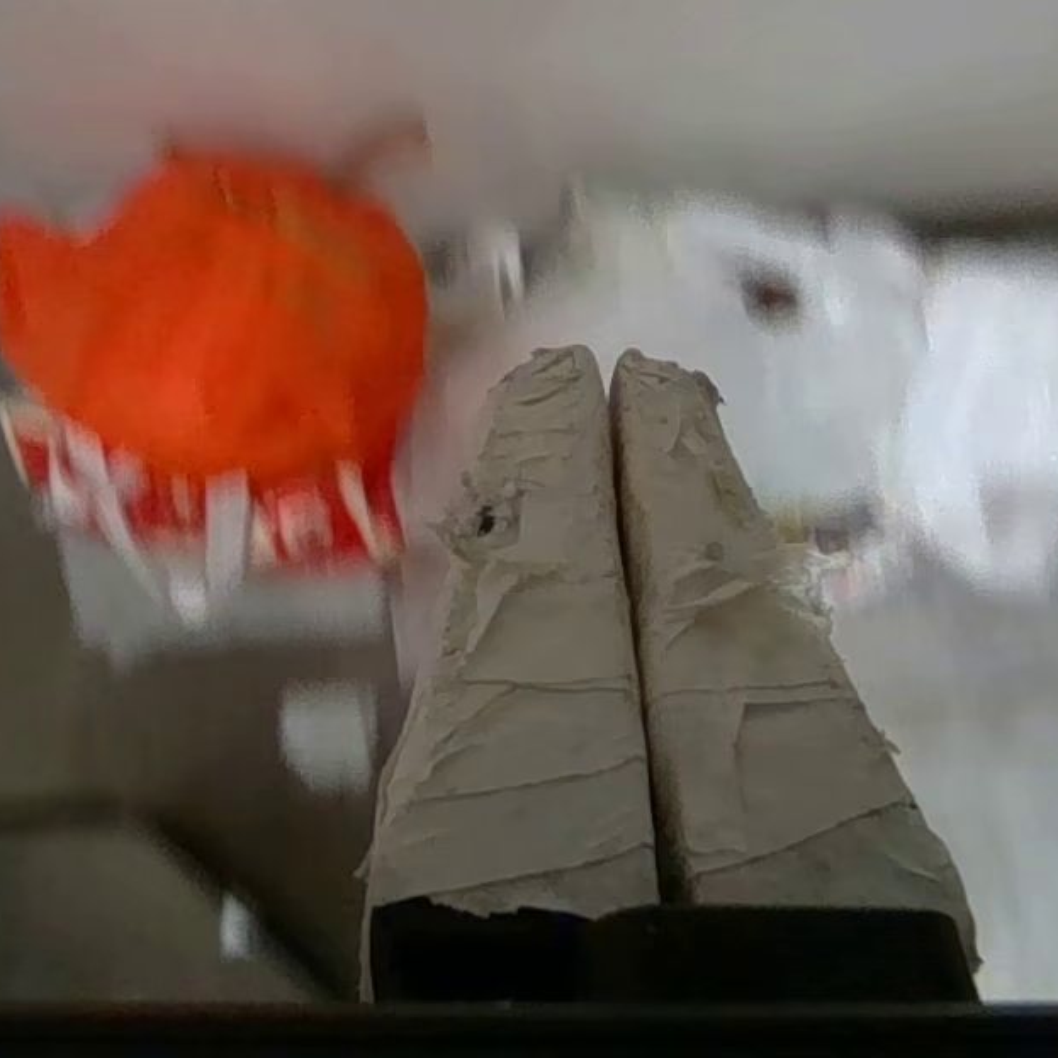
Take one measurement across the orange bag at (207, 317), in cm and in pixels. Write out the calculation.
True size ≈ 18.8 cm
Edges: (197, 475), (218, 155)
Size in the image = √((218 - 197)² + (475 - 155)²) = 321 px
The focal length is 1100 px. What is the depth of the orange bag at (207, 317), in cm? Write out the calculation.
Depth = focal length · true size / size in the image = 1100 · 18.8 / 321 = 64.4 cm
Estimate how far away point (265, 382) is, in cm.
59.8
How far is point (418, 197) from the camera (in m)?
0.775
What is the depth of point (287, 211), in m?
0.627
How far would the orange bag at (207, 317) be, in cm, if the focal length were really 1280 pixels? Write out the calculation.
Depth = focal length · true size / size in the image = 1280 · 18.8 / 321 = 75.0 cm
